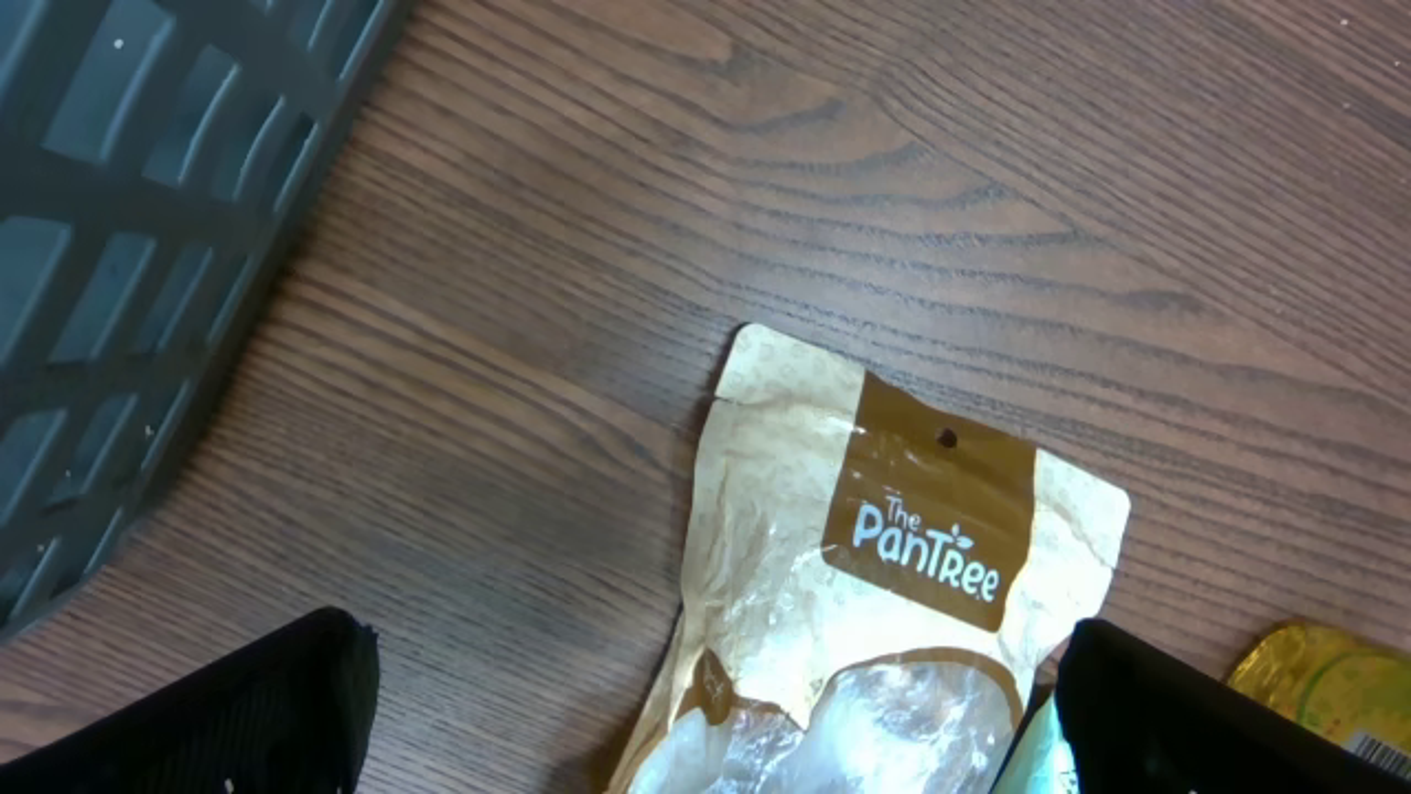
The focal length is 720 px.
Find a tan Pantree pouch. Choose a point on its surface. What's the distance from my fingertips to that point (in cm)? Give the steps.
Where the fingertips would meet: pixel (699, 652), depth ≈ 9.5 cm
Tan Pantree pouch: pixel (905, 541), depth ≈ 21.4 cm
Ahead = object depth - fingertip depth = 21.4 - 9.5 = 11.9 cm
Right of the fingertips ≈ 6.0 cm
Down from the fingertips ≈ 0.9 cm
Distance = √(ahead² + right² + down²) = √(11.9² + 6.0² + 0.9²) = 13.4 cm
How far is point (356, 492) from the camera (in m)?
0.229
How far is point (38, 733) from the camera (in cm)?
22.7
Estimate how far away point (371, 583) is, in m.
0.232
